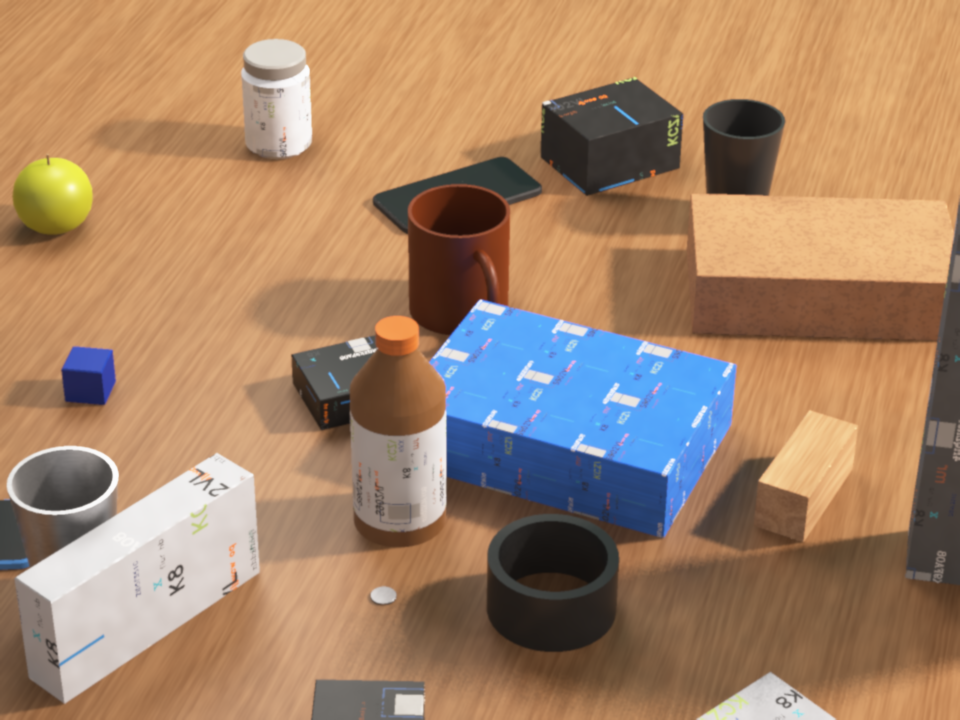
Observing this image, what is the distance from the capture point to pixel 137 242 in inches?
77.41

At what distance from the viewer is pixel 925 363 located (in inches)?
71.88

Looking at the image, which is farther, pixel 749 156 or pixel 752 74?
pixel 752 74

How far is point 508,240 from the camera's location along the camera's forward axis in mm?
1837

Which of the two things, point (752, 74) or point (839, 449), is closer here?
point (839, 449)

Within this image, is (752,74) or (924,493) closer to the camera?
(924,493)

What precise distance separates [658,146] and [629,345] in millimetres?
365

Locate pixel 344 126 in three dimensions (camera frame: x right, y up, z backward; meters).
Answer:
(-0.129, 0.223, -2.139)

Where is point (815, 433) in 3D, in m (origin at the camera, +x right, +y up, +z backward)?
(0.251, -0.055, -1.677)

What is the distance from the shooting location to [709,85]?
7.262 feet

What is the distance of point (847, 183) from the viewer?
206.0 cm

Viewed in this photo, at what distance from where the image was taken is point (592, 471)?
163.3 cm

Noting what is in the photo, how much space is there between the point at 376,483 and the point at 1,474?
0.304 m

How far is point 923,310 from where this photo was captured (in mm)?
1835

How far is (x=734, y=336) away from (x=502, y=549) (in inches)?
15.00

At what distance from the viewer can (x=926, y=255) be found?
185.2 cm

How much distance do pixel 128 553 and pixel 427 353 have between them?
41.9 cm
